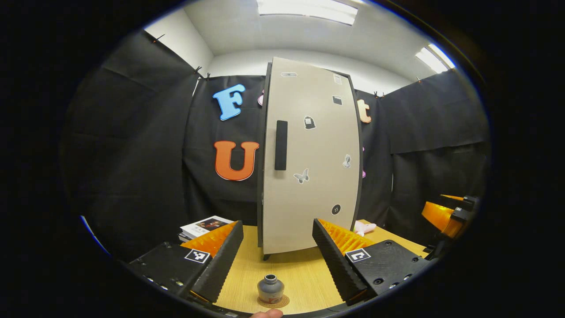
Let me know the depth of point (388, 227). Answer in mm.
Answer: 881 mm
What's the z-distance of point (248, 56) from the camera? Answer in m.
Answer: 1.055 m
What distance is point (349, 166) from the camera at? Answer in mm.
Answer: 441 mm
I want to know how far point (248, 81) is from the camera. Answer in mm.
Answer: 1012 mm
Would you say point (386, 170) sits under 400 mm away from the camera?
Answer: no
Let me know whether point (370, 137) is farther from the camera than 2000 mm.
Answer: no
